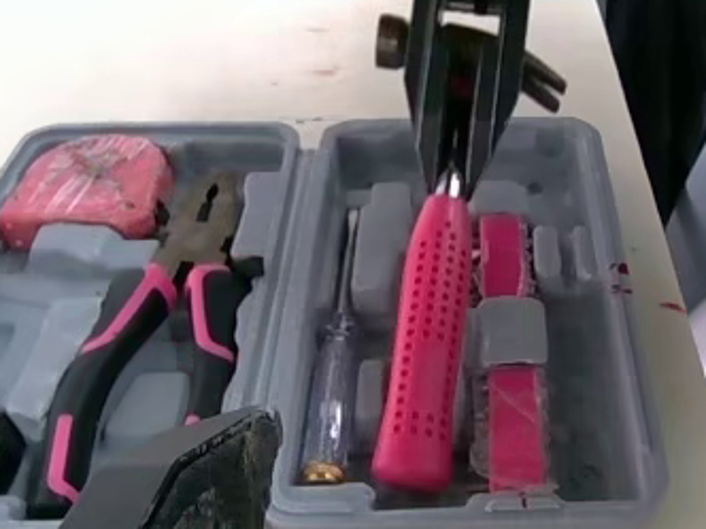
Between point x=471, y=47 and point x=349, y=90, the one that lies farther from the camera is point x=349, y=90.
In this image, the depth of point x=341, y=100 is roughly 41 cm.
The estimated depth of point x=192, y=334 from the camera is 29 cm.
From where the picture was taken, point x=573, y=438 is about 24 cm away.
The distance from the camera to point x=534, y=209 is 32 cm.
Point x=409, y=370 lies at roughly 25 cm from the camera.
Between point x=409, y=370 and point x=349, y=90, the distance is 20 cm.
